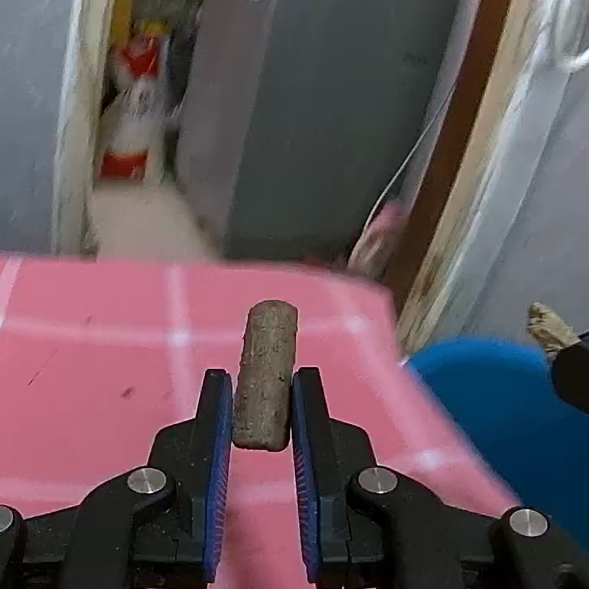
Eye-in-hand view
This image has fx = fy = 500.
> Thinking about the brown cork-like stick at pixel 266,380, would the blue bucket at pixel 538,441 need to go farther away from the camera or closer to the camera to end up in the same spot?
Closer.
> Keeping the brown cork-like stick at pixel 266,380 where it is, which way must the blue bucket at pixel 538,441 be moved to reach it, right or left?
Left.
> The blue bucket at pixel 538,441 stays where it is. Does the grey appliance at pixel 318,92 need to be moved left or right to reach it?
Right.
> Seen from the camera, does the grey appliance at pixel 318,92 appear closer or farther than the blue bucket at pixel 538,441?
Farther.
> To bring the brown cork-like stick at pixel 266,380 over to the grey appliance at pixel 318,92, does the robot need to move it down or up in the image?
Up.
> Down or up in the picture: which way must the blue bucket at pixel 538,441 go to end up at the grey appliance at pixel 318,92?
Up.
